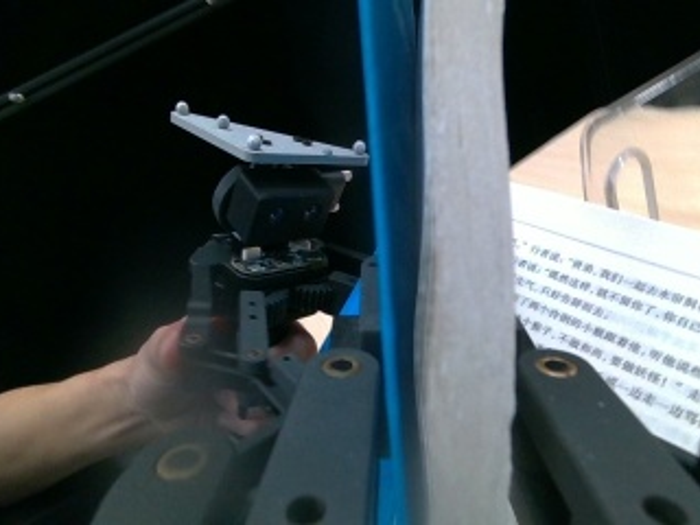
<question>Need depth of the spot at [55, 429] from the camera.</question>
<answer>~38.8 cm</answer>
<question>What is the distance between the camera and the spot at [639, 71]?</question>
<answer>~117.1 cm</answer>
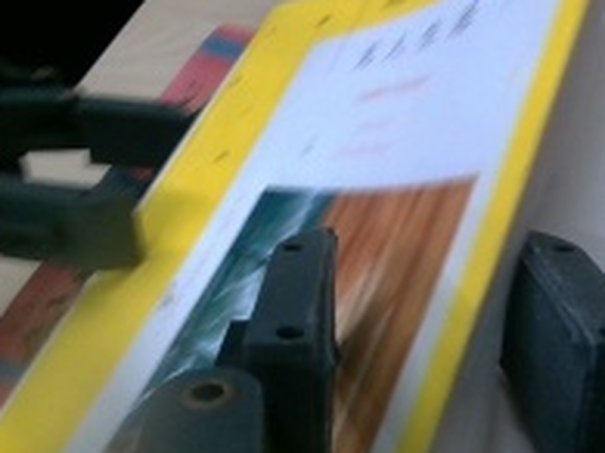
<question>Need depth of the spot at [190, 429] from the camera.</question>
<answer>~6.2 cm</answer>
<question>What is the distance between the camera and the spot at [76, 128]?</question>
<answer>~22.6 cm</answer>
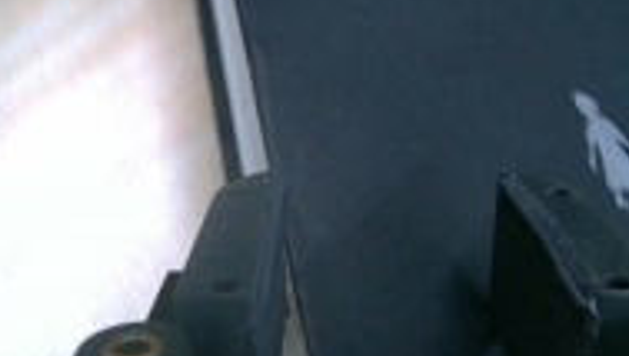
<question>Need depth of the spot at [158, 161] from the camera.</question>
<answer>~14.9 cm</answer>
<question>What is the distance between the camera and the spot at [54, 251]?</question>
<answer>~13.4 cm</answer>
